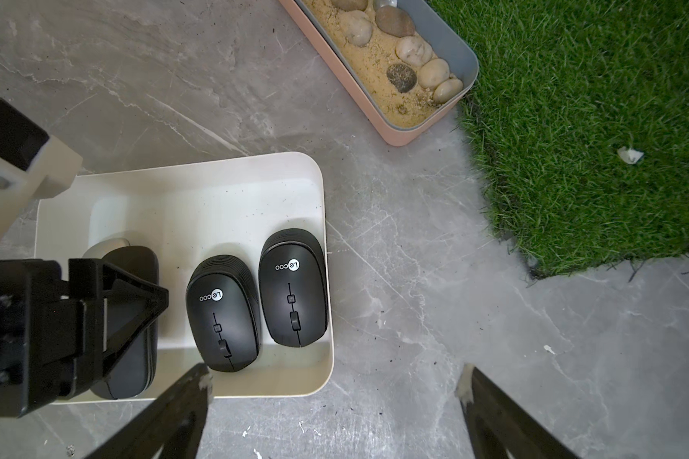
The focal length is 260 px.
**Question:** Is the gap between the fingertips and the small white scrap at column 629, row 155 smaller than 50 cm? Yes or no?
**Answer:** yes

